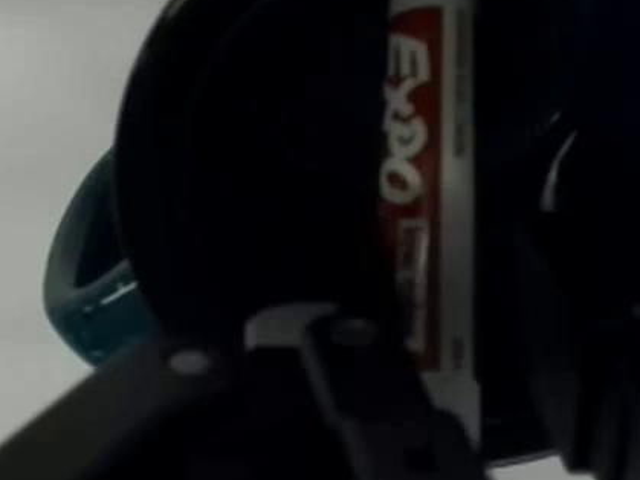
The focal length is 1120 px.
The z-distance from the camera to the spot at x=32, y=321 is 29.0 cm.
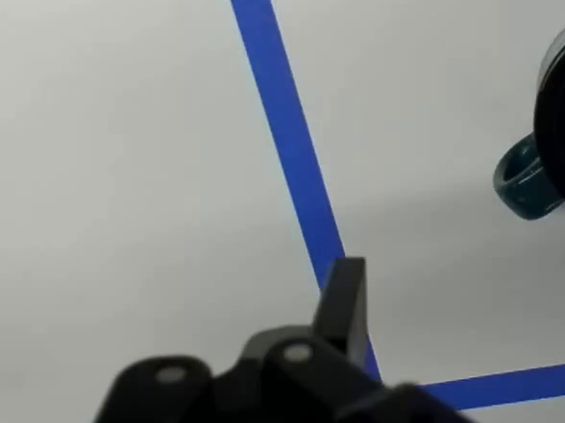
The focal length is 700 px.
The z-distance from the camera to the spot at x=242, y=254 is 47.8 cm.
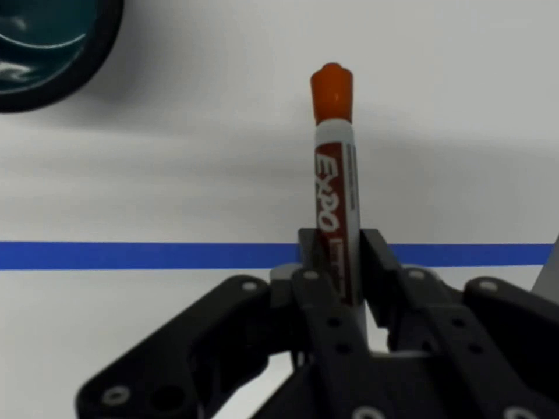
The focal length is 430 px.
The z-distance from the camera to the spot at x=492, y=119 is 33.2 cm.
